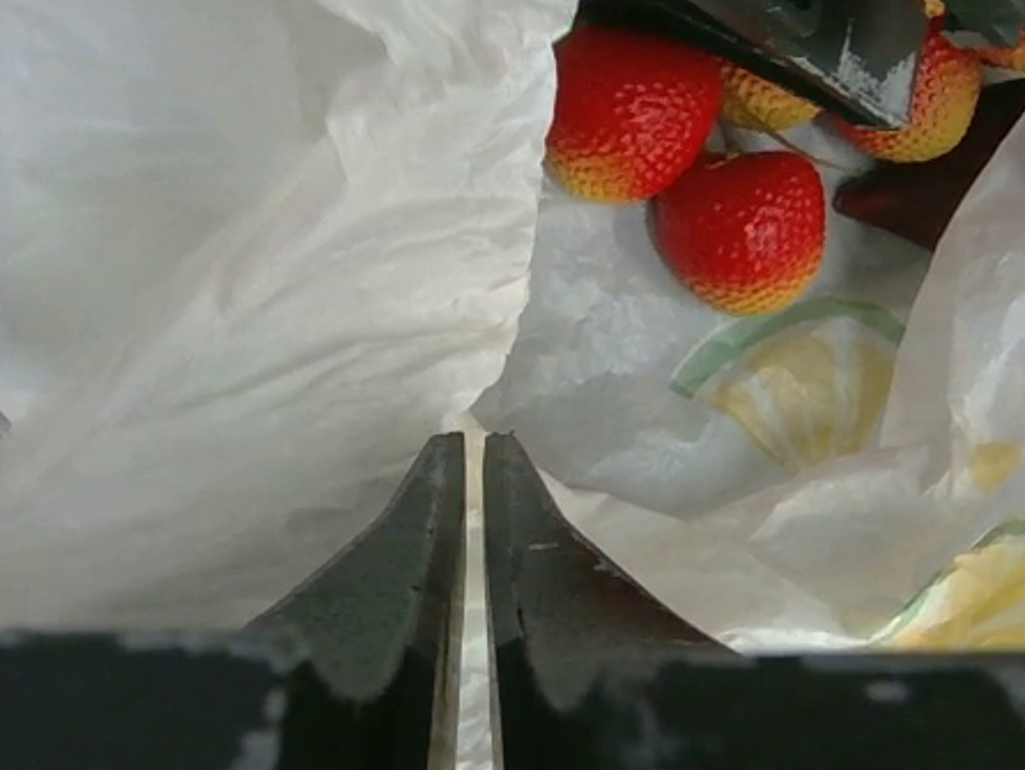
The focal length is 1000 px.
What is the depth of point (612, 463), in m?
0.230
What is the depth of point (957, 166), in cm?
23.5
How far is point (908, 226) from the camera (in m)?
0.246
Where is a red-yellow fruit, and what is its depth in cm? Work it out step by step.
Pixel: (738, 217)
Edges: (653, 233), (823, 233)
Size in pixels = 823 - 653 = 170 px
Actual size ≈ 3.6 cm
Distance from the camera = focal length * actual size / size in pixels = 1000 * 3.6 / 170 = 21.2 cm
